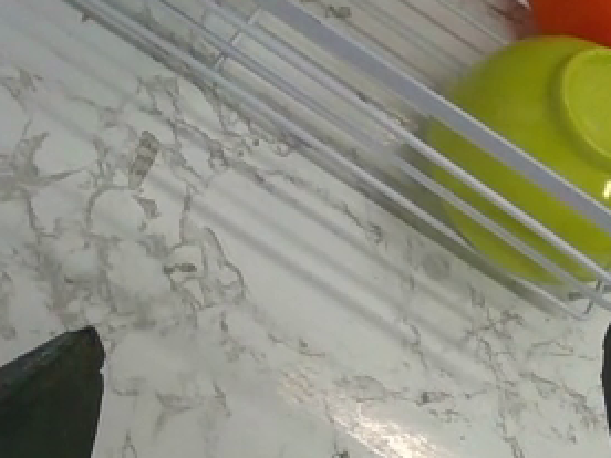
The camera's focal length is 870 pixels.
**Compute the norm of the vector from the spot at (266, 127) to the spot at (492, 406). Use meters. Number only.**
0.157

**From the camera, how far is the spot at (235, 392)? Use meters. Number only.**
0.344

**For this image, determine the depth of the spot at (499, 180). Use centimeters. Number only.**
33.8

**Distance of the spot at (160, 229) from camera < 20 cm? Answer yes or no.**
no

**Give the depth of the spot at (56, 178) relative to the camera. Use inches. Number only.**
14.1

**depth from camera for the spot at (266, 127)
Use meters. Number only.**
0.389

